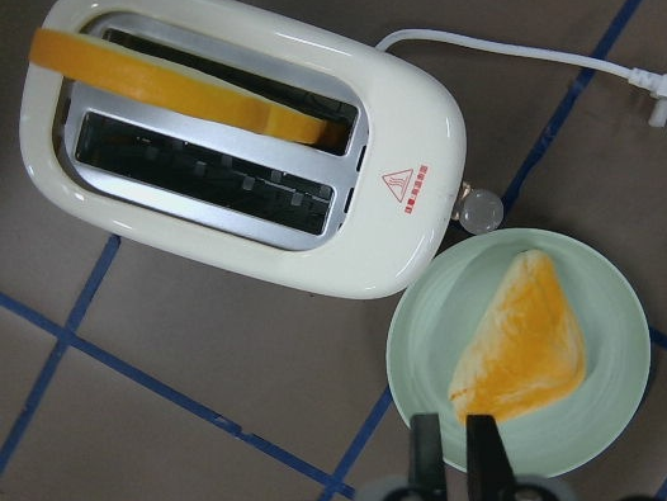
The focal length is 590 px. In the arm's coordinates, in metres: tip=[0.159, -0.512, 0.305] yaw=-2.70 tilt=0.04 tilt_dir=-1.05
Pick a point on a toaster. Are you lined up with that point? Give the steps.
Toaster: pixel (331, 203)
Going straight down, the gripper lands at: (427, 289)
Gap right in the picture ≈ -0.049 m
Gap up in the picture ≈ 0.066 m
Picture right, in the arm's axes = (cos(yaw), sin(yaw)) = (cos(-2.70), sin(-2.70)) = (-0.904, -0.427)
Picture up, in the arm's axes = (-sin(yaw), cos(yaw)) = (0.427, -0.904)
Move = gap right × picture right + gap up × picture up = -0.049 × (-0.904, -0.427) + 0.066 × (0.427, -0.904) = (0.072, -0.039) m
Target = tip + move = (0.159, -0.512) + (0.072, -0.039) = (0.231, -0.551) m
Length of the move = √(0.072² + (-0.039)²) = 0.082 m
Lined up (within 0.02 m)? 0.082 ≥ 0.02, so no
